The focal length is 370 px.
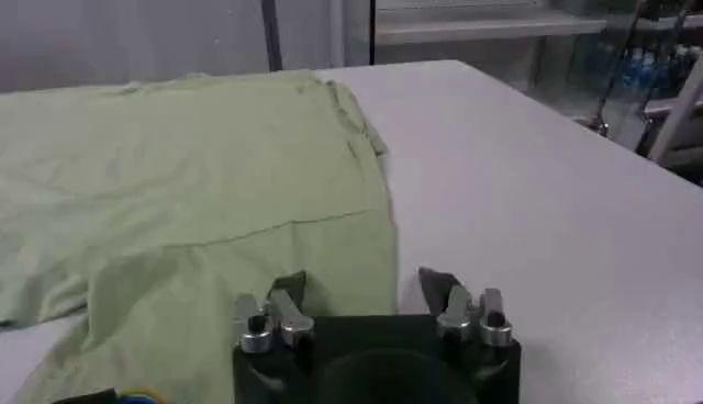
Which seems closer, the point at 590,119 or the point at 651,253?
the point at 651,253

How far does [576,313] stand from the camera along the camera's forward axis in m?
0.191

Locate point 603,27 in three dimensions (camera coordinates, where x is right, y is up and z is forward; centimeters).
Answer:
(94.9, 69.2, 137.8)

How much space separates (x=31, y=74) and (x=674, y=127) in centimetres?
261.4

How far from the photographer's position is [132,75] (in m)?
1.703

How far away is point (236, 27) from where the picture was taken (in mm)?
1662

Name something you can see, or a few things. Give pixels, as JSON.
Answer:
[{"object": "shirt", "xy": [197, 176]}]

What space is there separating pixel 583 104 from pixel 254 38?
1450mm

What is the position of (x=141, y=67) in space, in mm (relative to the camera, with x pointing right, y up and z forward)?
(-1008, 662, 1689)

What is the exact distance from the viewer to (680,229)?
0.239m

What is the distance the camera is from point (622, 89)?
148.6 cm

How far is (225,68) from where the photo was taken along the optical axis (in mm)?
1769

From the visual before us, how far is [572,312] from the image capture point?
191 mm

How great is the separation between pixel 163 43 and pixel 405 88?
5.416 feet

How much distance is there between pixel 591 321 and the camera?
0.187 m

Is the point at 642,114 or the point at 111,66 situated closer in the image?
the point at 642,114

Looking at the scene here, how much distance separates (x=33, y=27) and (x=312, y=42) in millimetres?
1169
